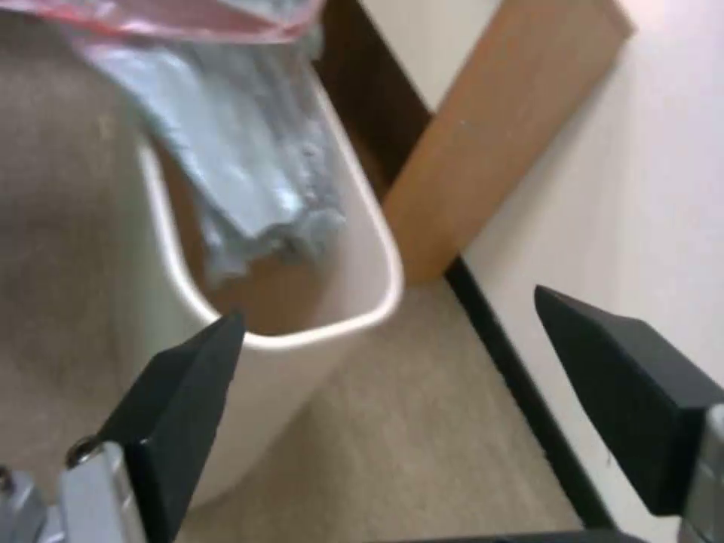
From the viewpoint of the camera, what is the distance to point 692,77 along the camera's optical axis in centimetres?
48.8

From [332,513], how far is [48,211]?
43.1 cm

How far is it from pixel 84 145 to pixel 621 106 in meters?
0.77

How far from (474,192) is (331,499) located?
39.3cm

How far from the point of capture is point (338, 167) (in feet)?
0.91

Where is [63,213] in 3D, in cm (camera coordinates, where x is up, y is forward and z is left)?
(5.5, 43.5, 35.7)

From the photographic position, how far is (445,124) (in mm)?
401

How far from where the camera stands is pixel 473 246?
742 millimetres

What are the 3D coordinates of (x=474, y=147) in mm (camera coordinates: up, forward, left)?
(123, 473, -145)

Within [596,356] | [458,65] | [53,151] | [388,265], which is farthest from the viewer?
[53,151]

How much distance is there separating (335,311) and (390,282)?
0.197 ft

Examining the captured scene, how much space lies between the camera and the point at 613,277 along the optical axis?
57.5cm

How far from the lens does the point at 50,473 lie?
32.2 centimetres

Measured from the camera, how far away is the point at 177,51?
0.21 meters

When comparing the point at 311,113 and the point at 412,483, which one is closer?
the point at 311,113

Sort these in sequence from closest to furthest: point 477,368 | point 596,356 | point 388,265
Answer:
point 596,356 < point 388,265 < point 477,368

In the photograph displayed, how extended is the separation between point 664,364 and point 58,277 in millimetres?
514

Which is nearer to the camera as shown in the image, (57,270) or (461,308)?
(57,270)

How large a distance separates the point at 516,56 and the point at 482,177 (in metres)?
0.18

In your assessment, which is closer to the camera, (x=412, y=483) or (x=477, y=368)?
(x=412, y=483)

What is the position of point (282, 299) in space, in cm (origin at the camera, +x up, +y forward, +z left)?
(-1.8, 34.5, 7.5)

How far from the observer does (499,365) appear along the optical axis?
2.365 ft

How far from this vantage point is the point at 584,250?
1.966 ft
